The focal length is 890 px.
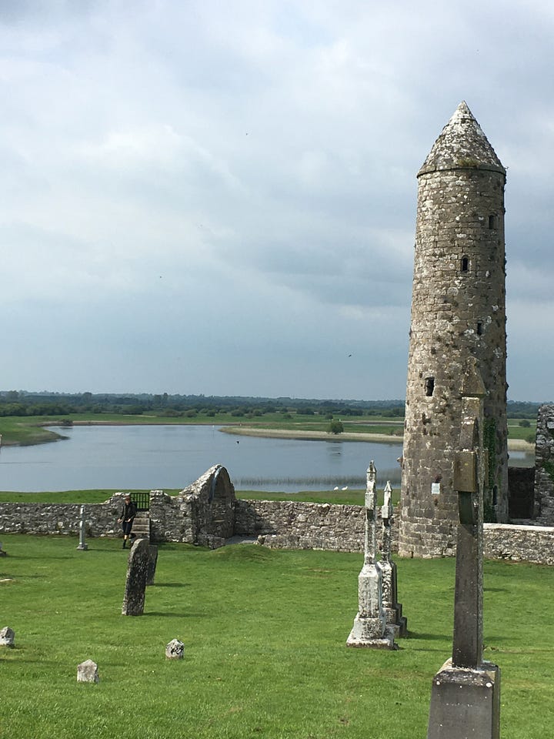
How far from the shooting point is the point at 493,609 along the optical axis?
19.8m

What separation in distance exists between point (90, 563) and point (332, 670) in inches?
528

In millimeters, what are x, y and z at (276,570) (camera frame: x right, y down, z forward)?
(-10, 5473, 24094)

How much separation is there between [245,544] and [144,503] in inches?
307

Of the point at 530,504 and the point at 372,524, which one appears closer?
the point at 372,524

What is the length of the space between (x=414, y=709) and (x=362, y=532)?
19237 mm

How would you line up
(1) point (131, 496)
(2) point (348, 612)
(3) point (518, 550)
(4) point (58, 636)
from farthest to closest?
(1) point (131, 496) → (3) point (518, 550) → (2) point (348, 612) → (4) point (58, 636)

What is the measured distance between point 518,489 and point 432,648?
20327 millimetres

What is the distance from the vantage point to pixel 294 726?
9.84 meters

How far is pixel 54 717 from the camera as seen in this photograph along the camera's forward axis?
9.47 meters

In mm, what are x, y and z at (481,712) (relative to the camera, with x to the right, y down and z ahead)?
(1758, 2949, 7621)

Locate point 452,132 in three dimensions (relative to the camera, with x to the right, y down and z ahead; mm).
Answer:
(5769, -7789, 29062)

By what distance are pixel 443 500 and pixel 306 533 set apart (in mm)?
5459

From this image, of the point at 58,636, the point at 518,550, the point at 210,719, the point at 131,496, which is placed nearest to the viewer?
the point at 210,719

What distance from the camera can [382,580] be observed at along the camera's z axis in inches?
617

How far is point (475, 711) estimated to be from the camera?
300 inches

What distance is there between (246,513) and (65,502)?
7.07 metres

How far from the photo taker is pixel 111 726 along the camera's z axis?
9.38 metres

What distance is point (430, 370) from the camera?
28250mm

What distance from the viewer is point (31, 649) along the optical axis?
13.2 meters

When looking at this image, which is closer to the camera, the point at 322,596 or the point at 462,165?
the point at 322,596

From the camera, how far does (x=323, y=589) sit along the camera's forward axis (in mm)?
21234
